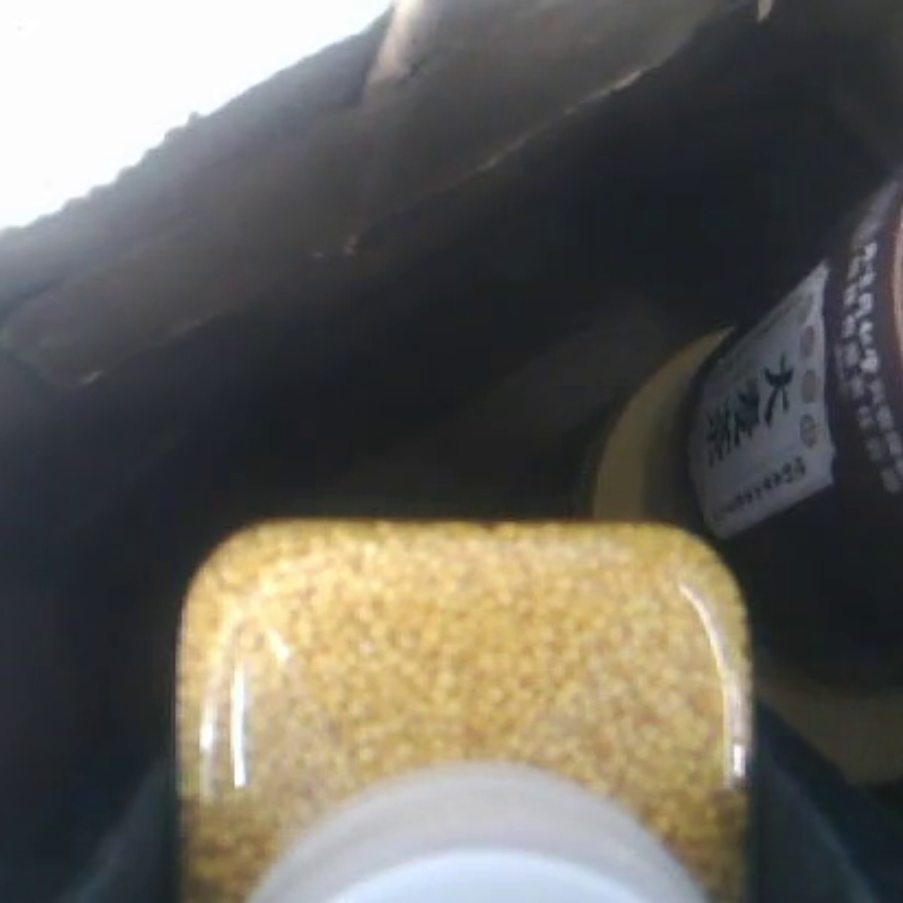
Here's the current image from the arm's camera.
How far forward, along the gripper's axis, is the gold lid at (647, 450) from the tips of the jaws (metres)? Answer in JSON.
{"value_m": 0.091}

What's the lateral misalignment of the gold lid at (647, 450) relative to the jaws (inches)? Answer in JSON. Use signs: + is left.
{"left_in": -1.4}

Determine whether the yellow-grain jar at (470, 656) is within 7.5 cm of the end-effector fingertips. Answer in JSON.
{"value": true}

